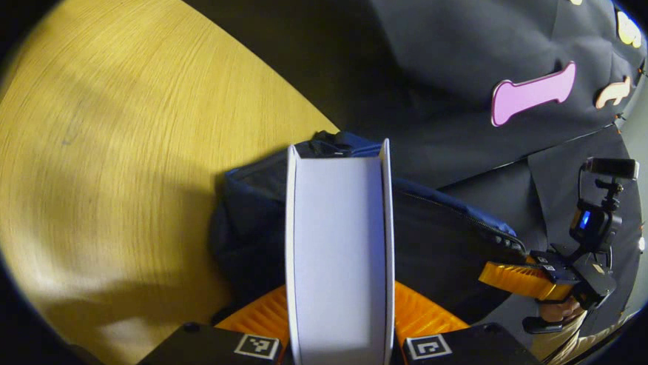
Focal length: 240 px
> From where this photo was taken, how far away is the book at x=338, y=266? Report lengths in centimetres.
8.4 cm.
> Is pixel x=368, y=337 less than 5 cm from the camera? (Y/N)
N.
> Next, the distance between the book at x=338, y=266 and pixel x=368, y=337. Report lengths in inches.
1.5 in.
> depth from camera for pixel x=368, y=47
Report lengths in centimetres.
26.8 cm.
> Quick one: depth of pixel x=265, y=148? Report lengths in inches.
11.7 in.
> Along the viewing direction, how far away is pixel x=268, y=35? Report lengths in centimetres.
23.0 cm.
